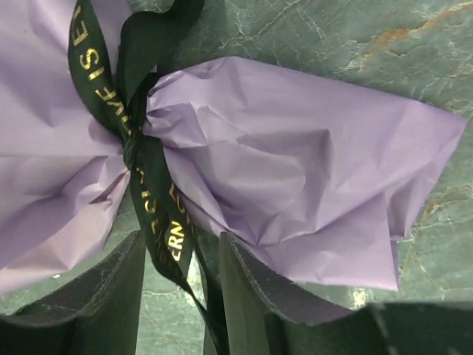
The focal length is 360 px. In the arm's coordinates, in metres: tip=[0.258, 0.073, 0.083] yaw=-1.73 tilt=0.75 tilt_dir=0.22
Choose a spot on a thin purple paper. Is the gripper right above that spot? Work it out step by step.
Thin purple paper: pixel (287, 158)
Spot straight below the gripper: (205, 217)
Gap right in the image ≈ 0.038 m
Gap up in the image ≈ 0.030 m
Image right, in the arm's axes = (cos(yaw), sin(yaw)) = (cos(-1.73), sin(-1.73)) = (-0.159, -0.987)
Image up, in the arm's axes = (-sin(yaw), cos(yaw)) = (0.987, -0.159)
Move = gap right × image right + gap up × image up = 0.038 × (-0.159, -0.987) + 0.030 × (0.987, -0.159) = (0.024, -0.042) m
Target = tip + move = (0.258, 0.073) + (0.024, -0.042) = (0.282, 0.031) m
Distance to move = √(0.024² + (-0.042)²) = 0.048 m
Lined up (within 0.02 m)? 0.048 ≥ 0.02, so no
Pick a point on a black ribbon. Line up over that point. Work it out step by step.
Black ribbon: pixel (150, 34)
Spot straight below the gripper: (205, 217)
Gap right in the image ≈ -0.025 m
Gap up in the image ≈ 0.087 m
Image right, in the arm's axes = (cos(yaw), sin(yaw)) = (cos(-1.73), sin(-1.73)) = (-0.159, -0.987)
Image up, in the arm's axes = (-sin(yaw), cos(yaw)) = (0.987, -0.159)
Move = gap right × image right + gap up × image up = -0.025 × (-0.159, -0.987) + 0.087 × (0.987, -0.159) = (0.090, 0.011) m
Target = tip + move = (0.258, 0.073) + (0.090, 0.011) = (0.348, 0.084) m
Distance to move = √(0.090² + 0.011²) = 0.091 m
Lined up before moving (within 0.02 m)? 0.091 ≥ 0.02, so no
